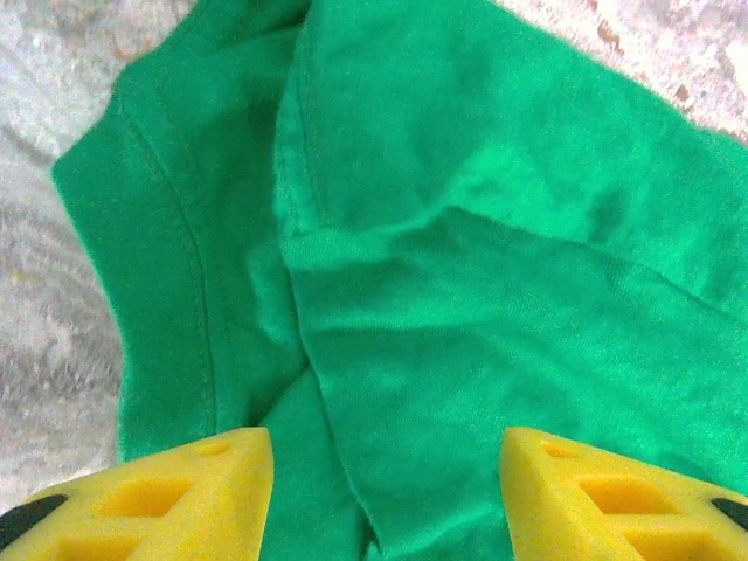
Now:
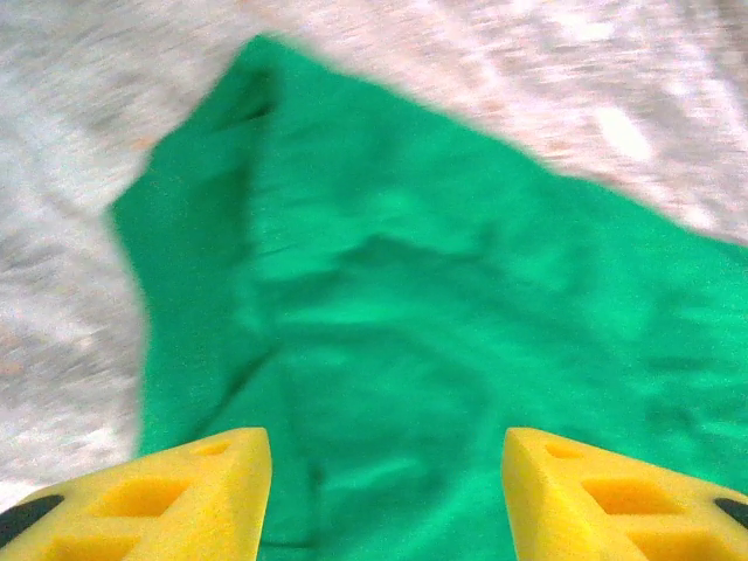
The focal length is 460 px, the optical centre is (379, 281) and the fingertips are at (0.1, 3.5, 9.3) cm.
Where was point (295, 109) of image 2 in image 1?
[336, 21]
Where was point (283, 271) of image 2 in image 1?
[322, 258]
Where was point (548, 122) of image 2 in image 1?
[674, 61]
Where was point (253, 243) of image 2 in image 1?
[279, 217]
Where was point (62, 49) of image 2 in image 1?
out of view
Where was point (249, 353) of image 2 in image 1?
[275, 370]
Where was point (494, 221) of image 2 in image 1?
[616, 190]
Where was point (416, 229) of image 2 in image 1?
[506, 202]
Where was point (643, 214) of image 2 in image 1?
out of view
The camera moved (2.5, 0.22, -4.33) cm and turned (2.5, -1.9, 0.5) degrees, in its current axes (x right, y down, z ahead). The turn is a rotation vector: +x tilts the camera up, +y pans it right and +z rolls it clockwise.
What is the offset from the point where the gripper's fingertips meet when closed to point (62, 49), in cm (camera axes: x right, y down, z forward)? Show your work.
Match in image 1: out of view, so can't triangulate
Depth by eye: about 14.5 cm
Right of the camera = (x - centre x) * depth / focal length = (62 - 379) * 14.5 / 460 = -10.0 cm
Down from the camera = (y - centre y) * depth / focal length = (49 - 281) * 14.5 / 460 = -7.3 cm
From the fingertips = (right, down, depth) - fingertips = (-10.0, -7.3, 14.5) - (0.1, 3.5, 9.3) = (-10.1, -10.8, 5.2) cm
Is that point where the fingertips would close? no
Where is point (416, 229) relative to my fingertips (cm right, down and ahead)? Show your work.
Match in image 1: (506, 202)
Lens distortion: small
Without the rotation = (506, 202) rotated by (-2.5, 1.9, -0.5) degrees = (521, 221)
Shift in x = 521 - 416 = 105 px
Pixels from centre = 521 - 379 = 142 px
Depth = (focal length * move right - pixels from centre * move ahead) / shift = (460 * 2.5 - 142 * (-4.33)) / 105 = (1150 - (-614.86)) / 105 = 1764.86 / 105 = 16.8 cm
Right of the camera = (x - centre x) * depth / focal length = (416 - 379) * 16.8 / 460 = 1.4 cm
Down from the camera = (y - centre y) * depth / focal length = (229 - 281) * 16.8 / 460 = -1.9 cm
From the fingertips = (right, down, depth) - fingertips = (1.4, -1.9, 16.8) - (0.1, 3.5, 9.3) = (1.3, -5.4, 7.5) cm
Is that point where the fingertips would close? no
